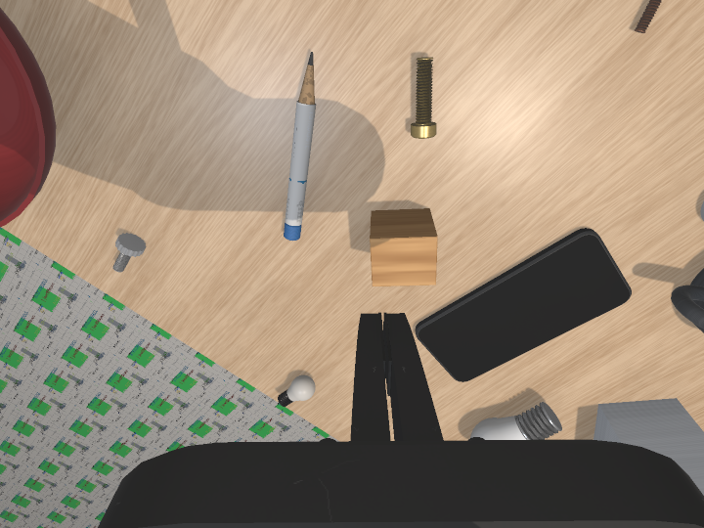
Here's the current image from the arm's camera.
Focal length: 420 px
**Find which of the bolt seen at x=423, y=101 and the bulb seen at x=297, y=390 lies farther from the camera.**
bulb

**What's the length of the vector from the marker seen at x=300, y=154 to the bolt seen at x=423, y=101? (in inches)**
3.2

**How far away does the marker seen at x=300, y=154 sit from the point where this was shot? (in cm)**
26.3

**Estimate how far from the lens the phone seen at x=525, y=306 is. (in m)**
0.311

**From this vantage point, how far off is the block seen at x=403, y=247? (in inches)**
9.9

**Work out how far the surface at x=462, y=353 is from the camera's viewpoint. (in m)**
0.336

